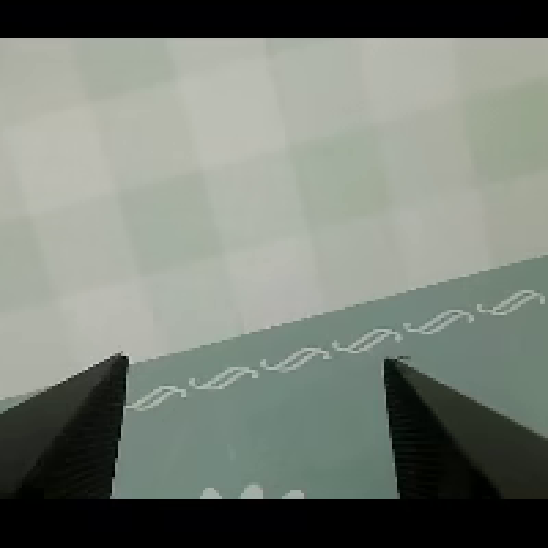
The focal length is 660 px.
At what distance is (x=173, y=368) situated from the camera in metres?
0.30

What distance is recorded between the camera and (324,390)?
310mm

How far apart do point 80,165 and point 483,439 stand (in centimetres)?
23.4

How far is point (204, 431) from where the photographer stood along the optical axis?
31.0 cm

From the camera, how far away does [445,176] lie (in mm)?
293

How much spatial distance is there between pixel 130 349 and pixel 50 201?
75mm

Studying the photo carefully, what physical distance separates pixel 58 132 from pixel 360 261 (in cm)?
14.2

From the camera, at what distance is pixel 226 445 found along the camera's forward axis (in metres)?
0.31

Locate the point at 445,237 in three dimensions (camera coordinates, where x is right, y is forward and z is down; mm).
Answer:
(77, 299, -17)

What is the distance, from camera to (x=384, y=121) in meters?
0.29

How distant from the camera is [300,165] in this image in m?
0.29

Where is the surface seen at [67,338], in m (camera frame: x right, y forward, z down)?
(-0.094, 0.297, 0.029)

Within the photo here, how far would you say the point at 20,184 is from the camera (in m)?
0.28

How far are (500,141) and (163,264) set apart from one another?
158 millimetres

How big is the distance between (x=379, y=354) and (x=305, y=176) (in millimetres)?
90

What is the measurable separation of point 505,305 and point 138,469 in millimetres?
190

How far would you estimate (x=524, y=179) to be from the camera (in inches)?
11.64

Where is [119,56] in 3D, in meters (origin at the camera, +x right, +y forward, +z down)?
(-0.064, 0.273, -0.091)
